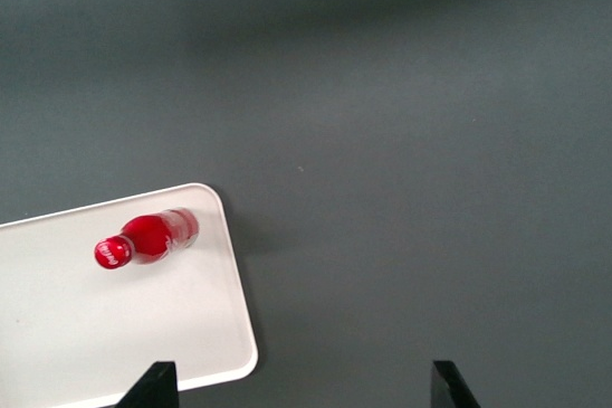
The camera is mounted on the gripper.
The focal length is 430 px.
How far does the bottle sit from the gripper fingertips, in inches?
12.9
